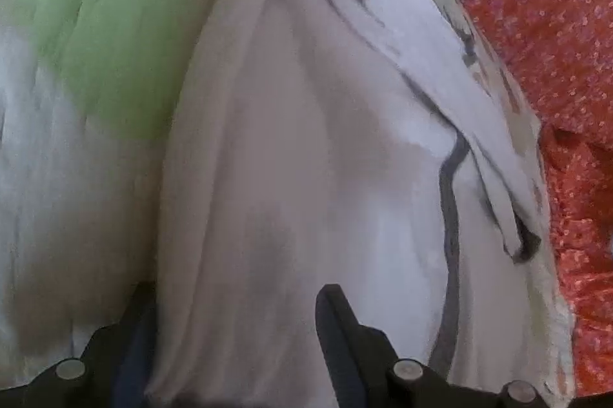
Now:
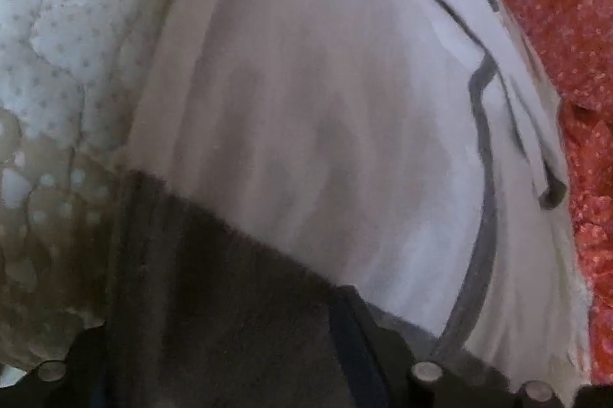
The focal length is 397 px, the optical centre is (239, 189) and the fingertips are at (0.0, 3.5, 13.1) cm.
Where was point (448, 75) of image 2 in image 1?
[420, 170]
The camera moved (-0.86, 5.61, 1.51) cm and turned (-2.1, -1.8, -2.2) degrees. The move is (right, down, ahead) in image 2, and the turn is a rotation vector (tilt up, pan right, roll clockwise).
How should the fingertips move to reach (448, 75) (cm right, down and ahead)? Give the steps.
Match in image 1: (420, 170)
Lens distortion: too large to triangulate
Depth ≈ 20.1 cm
Right of the camera ≈ 12.1 cm
Down from the camera ≈ -6.6 cm
Offset = (right, down, depth) − fingertips = (12.1, -6.6, 20.1) − (0.0, 3.5, 13.1) = (12.1, -10.1, 7.0) cm
If I closed now, would that point be between the fingertips? no
